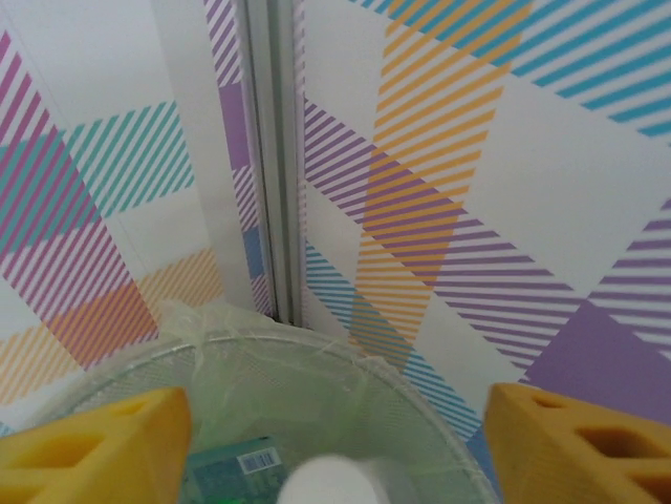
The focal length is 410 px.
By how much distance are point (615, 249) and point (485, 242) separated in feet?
0.25

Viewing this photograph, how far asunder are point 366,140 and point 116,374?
230 millimetres

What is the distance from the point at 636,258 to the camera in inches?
7.39

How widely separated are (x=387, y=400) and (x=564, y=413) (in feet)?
0.59

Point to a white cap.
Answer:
(333, 486)

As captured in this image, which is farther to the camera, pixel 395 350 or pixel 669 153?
pixel 395 350

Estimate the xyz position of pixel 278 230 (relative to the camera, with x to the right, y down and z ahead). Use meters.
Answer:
(-0.060, -0.027, 0.477)

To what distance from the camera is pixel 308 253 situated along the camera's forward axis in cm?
49.6

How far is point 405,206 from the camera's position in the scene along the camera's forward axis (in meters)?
0.31

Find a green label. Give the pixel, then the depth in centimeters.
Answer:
[233,470], 29.6 centimeters

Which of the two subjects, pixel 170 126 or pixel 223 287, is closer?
pixel 170 126

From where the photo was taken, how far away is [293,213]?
0.46 meters

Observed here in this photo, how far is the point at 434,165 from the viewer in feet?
0.88

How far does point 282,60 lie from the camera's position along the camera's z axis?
0.33 meters

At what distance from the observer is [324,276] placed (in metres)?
0.49

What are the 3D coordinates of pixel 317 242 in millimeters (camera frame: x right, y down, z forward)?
(-15, -13, 462)

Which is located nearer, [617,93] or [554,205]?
[617,93]

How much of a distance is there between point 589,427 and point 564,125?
16.2 cm

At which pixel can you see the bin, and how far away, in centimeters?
(346, 368), 24.9 centimeters

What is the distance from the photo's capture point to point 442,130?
0.25 meters
